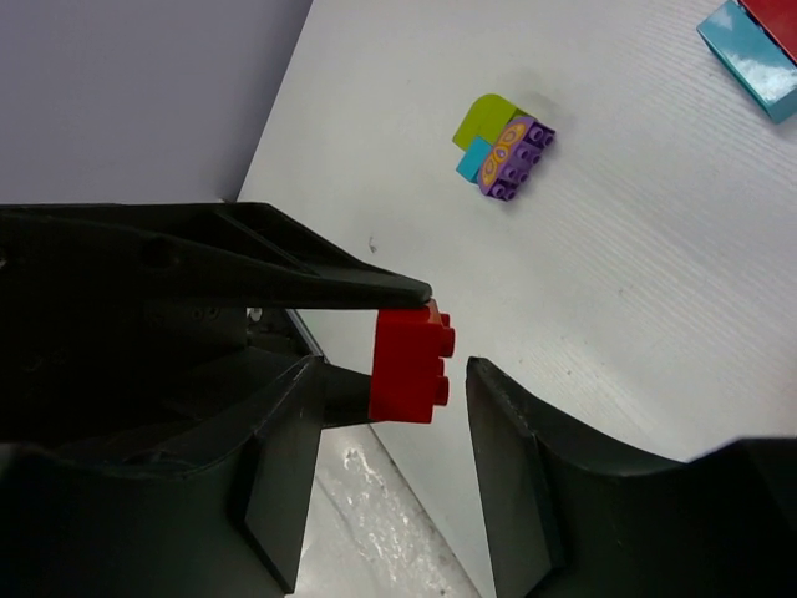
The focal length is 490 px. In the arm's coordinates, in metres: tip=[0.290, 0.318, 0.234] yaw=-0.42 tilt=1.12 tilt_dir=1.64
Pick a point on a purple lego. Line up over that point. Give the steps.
Purple lego: at (521, 143)
Going straight down, the gripper lands at: (394, 365)
Gap right in the picture: about -0.069 m, after correcting for the viewing angle (in raw pixels, the point is right of the landing spot)
Gap up in the picture: about 0.141 m
Picture right, in the arm's axes = (cos(yaw), sin(yaw)) = (cos(-0.42), sin(-0.42)) = (0.913, -0.408)
Picture up, in the arm's axes = (-sin(yaw), cos(yaw)) = (0.408, 0.913)
Move = gap right * picture right + gap up * picture up = -0.069 * (0.913, -0.408) + 0.141 * (0.408, 0.913) = (-0.005, 0.157) m
Goal = tip + move = (0.290, 0.318) + (-0.005, 0.157) = (0.285, 0.475) m
Length of the move = sqrt((-0.005)^2 + 0.157^2) = 0.157 m
Lined up to begin with (within 0.02 m)? 0.157 >= 0.02, so no
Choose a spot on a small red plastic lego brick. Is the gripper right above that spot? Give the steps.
Small red plastic lego brick: at (414, 343)
Going straight down, the gripper lands at: (394, 365)
Gap right in the picture: about 0.009 m
Gap up in the picture: about 0.006 m
Picture right, in the arm's axes = (cos(yaw), sin(yaw)) = (cos(-0.42), sin(-0.42)) = (0.913, -0.408)
Picture up, in the arm's axes = (-sin(yaw), cos(yaw)) = (0.408, 0.913)
Move = gap right * picture right + gap up * picture up = 0.009 * (0.913, -0.408) + 0.006 * (0.408, 0.913) = (0.011, 0.002) m
Goal = tip + move = (0.290, 0.318) + (0.011, 0.002) = (0.301, 0.320) m
Length of the move = sqrt(0.011^2 + 0.002^2) = 0.011 m
Lined up (within 0.02 m)? 0.011 < 0.02, so yes
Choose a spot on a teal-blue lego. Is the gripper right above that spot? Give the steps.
Teal-blue lego: at (477, 152)
Going straight down, the gripper lands at: (394, 365)
Gap right in the picture: about -0.106 m, after correcting for the viewing angle (in raw pixels, the point is right of the landing spot)
Gap up in the picture: about 0.143 m
Picture right, in the arm's axes = (cos(yaw), sin(yaw)) = (cos(-0.42), sin(-0.42)) = (0.913, -0.408)
Picture up, in the arm's axes = (-sin(yaw), cos(yaw)) = (0.408, 0.913)
Move = gap right * picture right + gap up * picture up = -0.106 * (0.913, -0.408) + 0.143 * (0.408, 0.913) = (-0.038, 0.174) m
Goal = tip + move = (0.290, 0.318) + (-0.038, 0.174) = (0.252, 0.492) m
Length of the move = sqrt((-0.038)^2 + 0.174^2) = 0.178 m
Lined up (within 0.02 m)? 0.178 >= 0.02, so no
